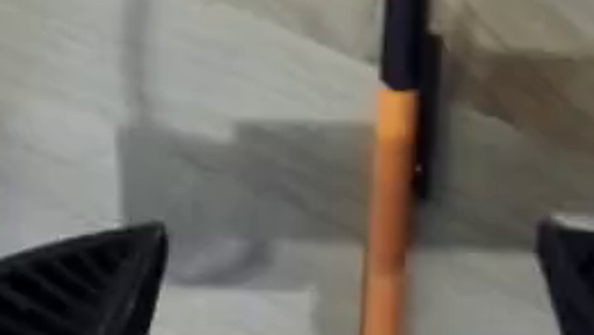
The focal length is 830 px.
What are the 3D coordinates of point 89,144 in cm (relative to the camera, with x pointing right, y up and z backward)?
(-5.7, 0.6, -23.5)

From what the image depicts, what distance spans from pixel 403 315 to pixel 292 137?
0.061m

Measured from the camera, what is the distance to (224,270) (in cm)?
24.2

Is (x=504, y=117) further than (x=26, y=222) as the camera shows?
No

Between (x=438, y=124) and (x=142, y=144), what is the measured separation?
8.1cm

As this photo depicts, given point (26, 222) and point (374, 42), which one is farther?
point (26, 222)

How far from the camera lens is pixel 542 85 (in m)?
0.205

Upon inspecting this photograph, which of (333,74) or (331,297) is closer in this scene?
(333,74)

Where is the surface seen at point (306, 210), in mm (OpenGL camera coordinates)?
(3, -12, -230)

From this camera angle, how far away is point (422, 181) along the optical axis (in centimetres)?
21.7

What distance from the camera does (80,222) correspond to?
9.63 inches

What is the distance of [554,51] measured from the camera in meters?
0.201

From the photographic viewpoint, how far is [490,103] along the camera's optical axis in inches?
8.22

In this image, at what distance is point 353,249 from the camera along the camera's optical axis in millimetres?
232

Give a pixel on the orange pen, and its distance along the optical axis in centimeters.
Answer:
[388, 224], 21.6 centimeters

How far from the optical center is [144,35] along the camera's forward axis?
0.722 ft
